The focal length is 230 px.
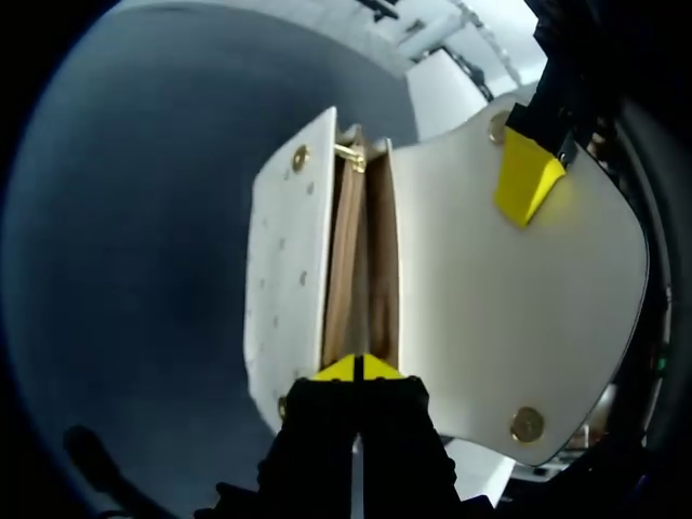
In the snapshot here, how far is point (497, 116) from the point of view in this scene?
8.7 cm

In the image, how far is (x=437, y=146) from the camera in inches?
5.10

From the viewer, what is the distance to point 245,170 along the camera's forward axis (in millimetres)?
203

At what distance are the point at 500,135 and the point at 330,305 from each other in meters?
0.124

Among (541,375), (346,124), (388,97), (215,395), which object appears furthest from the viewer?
(388,97)

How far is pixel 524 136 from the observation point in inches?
2.38

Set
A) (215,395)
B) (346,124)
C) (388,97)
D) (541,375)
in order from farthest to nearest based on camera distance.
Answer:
(388,97) → (346,124) → (215,395) → (541,375)

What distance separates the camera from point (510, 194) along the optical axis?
8.5 centimetres

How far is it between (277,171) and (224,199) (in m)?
0.070

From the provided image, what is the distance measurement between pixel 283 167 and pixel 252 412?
22.0 centimetres

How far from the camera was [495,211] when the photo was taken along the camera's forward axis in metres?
0.102

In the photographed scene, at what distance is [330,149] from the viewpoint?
113mm

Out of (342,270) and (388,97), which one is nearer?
(342,270)

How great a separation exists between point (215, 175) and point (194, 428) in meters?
0.245

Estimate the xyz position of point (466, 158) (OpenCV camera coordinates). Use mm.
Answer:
(64, -65, 113)

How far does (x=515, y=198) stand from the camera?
0.084 m

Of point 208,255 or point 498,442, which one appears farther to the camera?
point 208,255

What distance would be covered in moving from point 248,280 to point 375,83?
46.6cm

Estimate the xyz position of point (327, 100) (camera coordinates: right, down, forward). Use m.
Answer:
(-0.047, -0.262, 0.283)

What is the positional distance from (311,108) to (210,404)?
14.75 inches

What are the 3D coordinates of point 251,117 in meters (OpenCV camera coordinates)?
(-0.125, -0.180, 0.208)

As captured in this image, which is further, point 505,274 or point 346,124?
point 346,124

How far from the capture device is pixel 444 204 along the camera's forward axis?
0.129 meters
